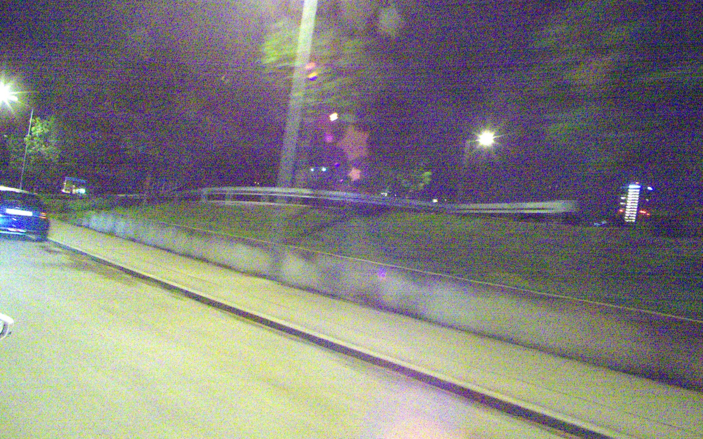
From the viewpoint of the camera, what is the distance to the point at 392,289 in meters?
7.45

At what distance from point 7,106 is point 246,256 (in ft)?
181

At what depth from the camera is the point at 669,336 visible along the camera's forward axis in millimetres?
5105

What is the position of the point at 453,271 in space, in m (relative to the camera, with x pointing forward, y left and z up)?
(7.04, -1.95, -0.80)

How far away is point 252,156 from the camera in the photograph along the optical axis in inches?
1473

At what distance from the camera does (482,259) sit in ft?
25.3

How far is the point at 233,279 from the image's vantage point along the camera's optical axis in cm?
881

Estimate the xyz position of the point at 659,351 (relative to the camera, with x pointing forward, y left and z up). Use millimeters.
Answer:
(5150, -4371, -1678)

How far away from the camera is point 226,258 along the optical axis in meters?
10.6

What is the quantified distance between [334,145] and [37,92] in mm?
53505

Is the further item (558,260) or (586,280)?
(558,260)

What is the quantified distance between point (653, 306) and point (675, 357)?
703 millimetres

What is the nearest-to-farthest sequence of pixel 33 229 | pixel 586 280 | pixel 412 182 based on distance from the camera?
pixel 586 280
pixel 33 229
pixel 412 182

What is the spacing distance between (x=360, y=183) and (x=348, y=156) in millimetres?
3457

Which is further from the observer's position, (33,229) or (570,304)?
(33,229)

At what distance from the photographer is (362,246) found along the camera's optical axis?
883 centimetres

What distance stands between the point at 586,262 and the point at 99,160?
86.5ft

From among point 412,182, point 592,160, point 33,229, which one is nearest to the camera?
point 592,160

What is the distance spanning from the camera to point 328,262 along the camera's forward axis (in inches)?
331

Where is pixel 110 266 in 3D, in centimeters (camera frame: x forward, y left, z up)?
(908, 611, -89)

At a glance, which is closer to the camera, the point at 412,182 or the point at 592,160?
the point at 592,160

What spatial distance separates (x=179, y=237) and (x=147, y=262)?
2350 mm

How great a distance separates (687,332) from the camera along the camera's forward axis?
197 inches
